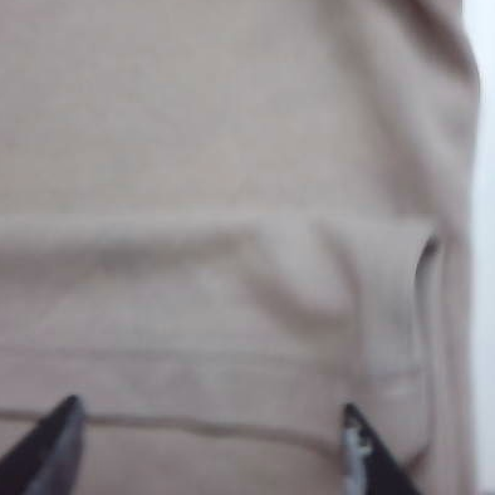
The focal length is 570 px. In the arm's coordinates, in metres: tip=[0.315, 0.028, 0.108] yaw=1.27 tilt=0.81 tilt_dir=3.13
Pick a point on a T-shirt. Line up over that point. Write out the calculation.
T-shirt: pixel (132, 81)
Where the gripper would land: (311, 373)
Gap right in the picture ≈ -0.063 m
Gap up in the picture ≈ 0.096 m
Picture right, in the arm's axes = (cos(yaw), sin(yaw)) = (cos(1.27), sin(1.27)) = (0.296, 0.955)
Picture up, in the arm's axes = (-sin(yaw), cos(yaw)) = (-0.955, 0.296)
Move = gap right · picture right + gap up · picture up = -0.063 · (0.296, 0.955) + 0.096 · (-0.955, 0.296) = (-0.110, -0.032) m
New position = tip + move = (0.315, 0.028) + (-0.110, -0.032) = (0.205, -0.004) m
Length of the move = √((-0.110)² + (-0.032)²) = 0.115 m
Lined up before moving (within 0.02 m)? 0.115 ≥ 0.02, so no
